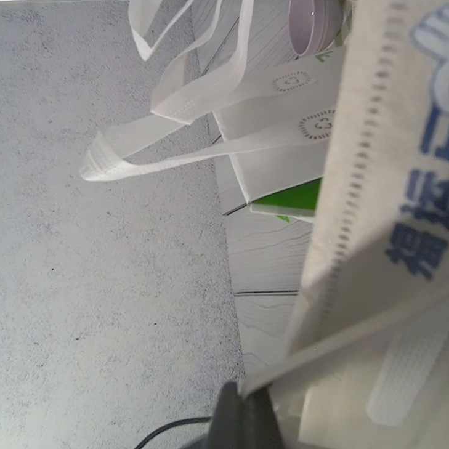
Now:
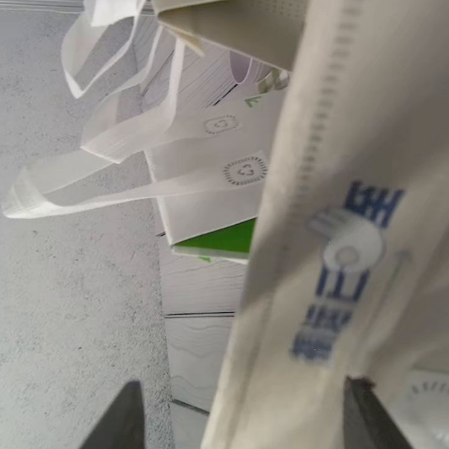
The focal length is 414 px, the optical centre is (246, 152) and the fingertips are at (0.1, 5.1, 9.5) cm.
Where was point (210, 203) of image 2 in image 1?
[286, 158]
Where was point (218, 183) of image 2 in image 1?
[293, 138]
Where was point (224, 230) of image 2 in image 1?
[301, 186]
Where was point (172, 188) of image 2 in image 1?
[246, 145]
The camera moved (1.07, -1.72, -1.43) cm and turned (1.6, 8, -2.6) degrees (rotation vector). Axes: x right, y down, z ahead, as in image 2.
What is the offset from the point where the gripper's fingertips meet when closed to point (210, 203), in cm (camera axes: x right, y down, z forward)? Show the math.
Match in image 1: (286, 158)
Lens distortion: small, but non-square pixels can throw off triangulation
Depth by eye ≈ 23.4 cm
Right of the camera ≈ -2.0 cm
Down from the camera ≈ 2.7 cm
Offset = (right, down, depth) − fingertips = (-2.0, 2.7, 23.4) − (0.1, 5.1, 9.5) = (-2.1, -2.4, 13.9) cm
Is that point where the fingertips would close? no
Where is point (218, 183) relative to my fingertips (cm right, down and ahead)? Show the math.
Match in image 1: (293, 138)
Lens distortion: small, but non-square pixels can throw off triangulation
Depth by eye ≈ 24.3 cm
Right of the camera = (x − centre x) × depth ÷ focal length = (218 − 246) × 24.3 ÷ 414 = -1.6 cm
Down from the camera = (y − centre y) × depth ÷ focal length = (183 − 152) × 24.3 ÷ 414 = 1.8 cm
Offset = (right, down, depth) − fingertips = (-1.6, 1.8, 24.3) − (0.1, 5.1, 9.5) = (-1.7, -3.3, 14.8) cm
Is that point where the fingertips would close? no
